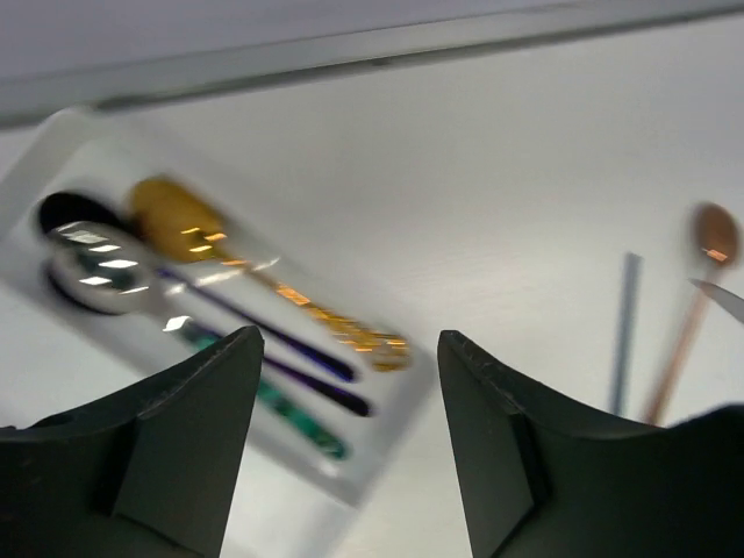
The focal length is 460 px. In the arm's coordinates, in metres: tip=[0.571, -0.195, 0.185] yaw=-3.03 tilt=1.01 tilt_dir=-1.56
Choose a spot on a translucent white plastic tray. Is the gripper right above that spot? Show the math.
Translucent white plastic tray: pixel (298, 499)
Going straight down, the gripper lands at: (324, 338)
Error right in the picture ≈ -0.016 m
Error up in the picture ≈ -0.103 m
Picture right, in the arm's axes = (cos(yaw), sin(yaw)) = (cos(-3.03), sin(-3.03)) = (-0.994, -0.111)
Picture up, in the arm's axes = (-sin(yaw), cos(yaw)) = (0.111, -0.994)
Move = error right × picture right + error up × picture up = -0.016 × (-0.994, -0.111) + (-0.103) × (0.111, -0.994) = (0.004, 0.104) m
Goal = tip + move = (0.571, -0.195) + (0.004, 0.104) = (0.575, -0.091) m
Length of the move = √(0.004² + 0.104²) = 0.104 m
Lined up (within 0.02 m)? 0.104 ≥ 0.02, so no
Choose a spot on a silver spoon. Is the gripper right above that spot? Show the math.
Silver spoon: pixel (101, 267)
Going straight down, the gripper lands at: (324, 338)
Error right in the picture ≈ -0.138 m
Error up in the picture ≈ 0.043 m
Picture right, in the arm's axes = (cos(yaw), sin(yaw)) = (cos(-3.03), sin(-3.03)) = (-0.994, -0.111)
Picture up, in the arm's axes = (-sin(yaw), cos(yaw)) = (0.111, -0.994)
Move = error right × picture right + error up × picture up = -0.138 × (-0.994, -0.111) + 0.043 × (0.111, -0.994) = (0.142, -0.027) m
Goal = tip + move = (0.571, -0.195) + (0.142, -0.027) = (0.713, -0.222) m
Length of the move = √(0.142² + (-0.027)²) = 0.145 m
Lined up (within 0.02 m)? 0.145 ≥ 0.02, so no
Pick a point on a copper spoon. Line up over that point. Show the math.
Copper spoon: pixel (179, 226)
Going straight down, the gripper lands at: (324, 338)
Error right in the picture ≈ -0.093 m
Error up in the picture ≈ 0.070 m
Picture right, in the arm's axes = (cos(yaw), sin(yaw)) = (cos(-3.03), sin(-3.03)) = (-0.994, -0.111)
Picture up, in the arm's axes = (-sin(yaw), cos(yaw)) = (0.111, -0.994)
Move = error right × picture right + error up × picture up = -0.093 × (-0.994, -0.111) + 0.070 × (0.111, -0.994) = (0.100, -0.059) m
Goal = tip + move = (0.571, -0.195) + (0.100, -0.059) = (0.671, -0.254) m
Length of the move = √(0.100² + (-0.059)²) = 0.116 m
Already lined up (within 0.02 m)? 0.116 ≥ 0.02, so no
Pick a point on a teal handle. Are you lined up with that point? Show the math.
Teal handle: pixel (194, 334)
Going straight down, the gripper lands at: (324, 338)
Error right in the picture ≈ -0.081 m
Error up in the picture ≈ 0.002 m
Picture right, in the arm's axes = (cos(yaw), sin(yaw)) = (cos(-3.03), sin(-3.03)) = (-0.994, -0.111)
Picture up, in the arm's axes = (-sin(yaw), cos(yaw)) = (0.111, -0.994)
Move = error right × picture right + error up × picture up = -0.081 × (-0.994, -0.111) + 0.002 × (0.111, -0.994) = (0.081, 0.007) m
Goal = tip + move = (0.571, -0.195) + (0.081, 0.007) = (0.652, -0.188) m
Length of the move = √(0.081² + 0.007²) = 0.081 m
Lined up (within 0.02 m)? 0.081 ≥ 0.02, so no
